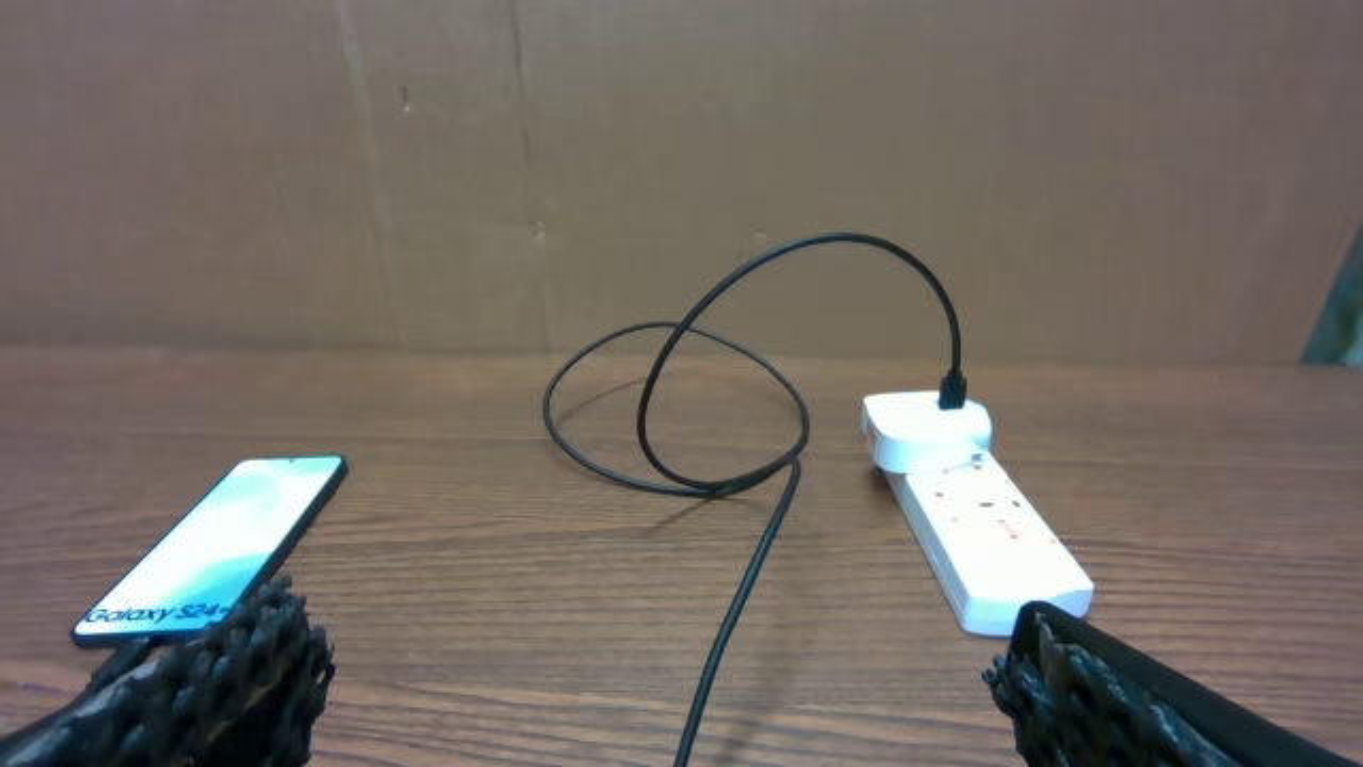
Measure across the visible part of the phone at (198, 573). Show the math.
Physical size ≈ 15.3 cm
Opposite edges: (133, 637), (317, 456)
Apparent size = √((317 − 133)² + (637 − 456)²) = 258 px
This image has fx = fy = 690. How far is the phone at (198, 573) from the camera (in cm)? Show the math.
Depth = focal length × physical size / apparent size = 690 × 15.3 / 258 = 40.9 cm
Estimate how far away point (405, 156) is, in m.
0.589
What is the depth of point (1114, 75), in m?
0.510
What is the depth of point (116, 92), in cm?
59.1
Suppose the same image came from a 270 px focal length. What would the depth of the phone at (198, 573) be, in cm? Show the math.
Depth = focal length × physical size / apparent size = 270 × 15.3 / 258 = 16.0 cm
